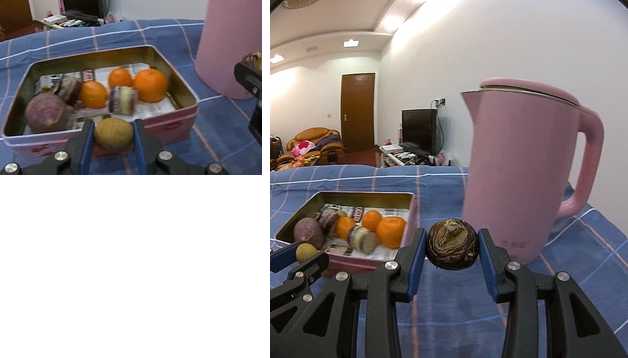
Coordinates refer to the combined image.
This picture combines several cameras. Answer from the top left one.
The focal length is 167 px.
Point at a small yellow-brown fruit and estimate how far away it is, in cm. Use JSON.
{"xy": [114, 133], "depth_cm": 10.0}
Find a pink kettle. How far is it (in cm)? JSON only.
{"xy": [244, 21], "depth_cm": 15.0}
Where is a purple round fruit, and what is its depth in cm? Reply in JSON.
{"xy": [45, 113], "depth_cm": 15.6}
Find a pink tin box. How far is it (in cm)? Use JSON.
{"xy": [183, 122], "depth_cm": 14.7}
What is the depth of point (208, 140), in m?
0.158
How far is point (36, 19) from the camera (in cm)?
374.5
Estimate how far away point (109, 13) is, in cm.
154.6
